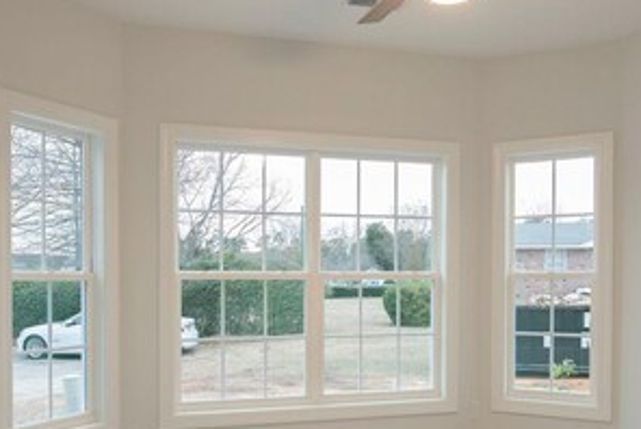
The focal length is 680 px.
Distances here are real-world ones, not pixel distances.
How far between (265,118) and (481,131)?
5.12 ft

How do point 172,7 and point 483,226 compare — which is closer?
point 172,7

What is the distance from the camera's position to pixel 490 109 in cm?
489

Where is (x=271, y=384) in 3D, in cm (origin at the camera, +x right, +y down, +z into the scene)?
(-32, 114, 440)

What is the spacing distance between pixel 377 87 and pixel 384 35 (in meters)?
0.37

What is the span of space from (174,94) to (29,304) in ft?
5.05

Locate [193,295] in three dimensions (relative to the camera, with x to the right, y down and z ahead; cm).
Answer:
(-80, 53, 428)

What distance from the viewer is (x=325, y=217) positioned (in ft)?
15.2

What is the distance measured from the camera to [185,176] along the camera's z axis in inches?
172

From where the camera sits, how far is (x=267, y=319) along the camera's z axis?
4.43m

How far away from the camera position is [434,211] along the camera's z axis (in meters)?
4.90

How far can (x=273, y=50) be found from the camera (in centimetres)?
454

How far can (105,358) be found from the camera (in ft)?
12.8

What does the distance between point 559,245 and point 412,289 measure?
1041mm

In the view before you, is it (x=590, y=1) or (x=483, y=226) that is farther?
(x=483, y=226)

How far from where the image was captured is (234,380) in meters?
4.33

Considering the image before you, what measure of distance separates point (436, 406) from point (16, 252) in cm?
287

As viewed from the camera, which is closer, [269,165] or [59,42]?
[59,42]

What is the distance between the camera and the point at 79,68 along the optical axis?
12.9ft

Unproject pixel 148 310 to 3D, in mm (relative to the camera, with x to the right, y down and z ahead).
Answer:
(-1051, 600, 4122)

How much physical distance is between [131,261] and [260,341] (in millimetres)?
973
